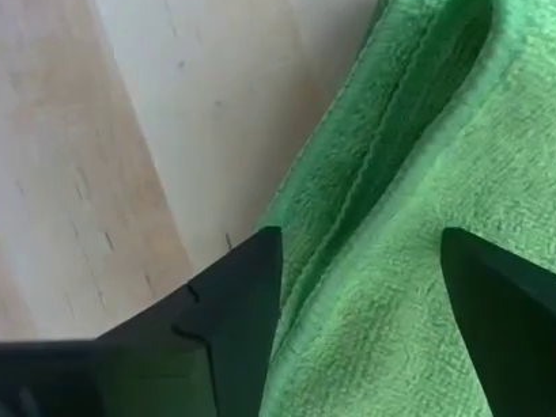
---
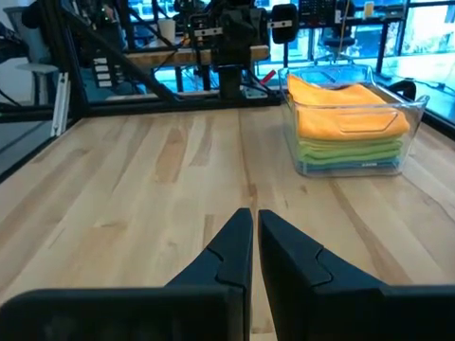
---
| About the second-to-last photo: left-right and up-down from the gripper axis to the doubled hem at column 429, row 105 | 12 millimeters right; 34 millimeters up |
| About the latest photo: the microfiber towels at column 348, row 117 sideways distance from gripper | 151 millimeters right |
